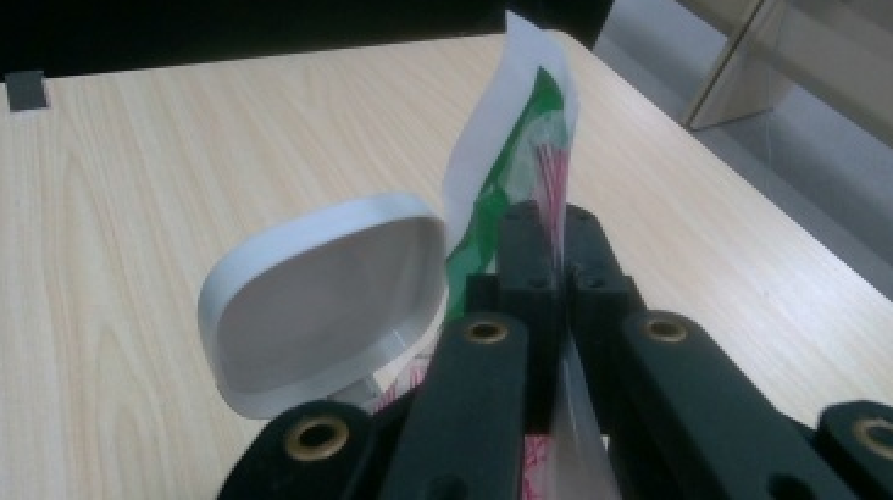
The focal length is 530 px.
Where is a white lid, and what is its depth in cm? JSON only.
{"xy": [323, 296], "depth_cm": 15.2}
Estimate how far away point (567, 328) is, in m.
0.083
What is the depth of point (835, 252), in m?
1.561
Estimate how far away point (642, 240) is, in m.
0.433
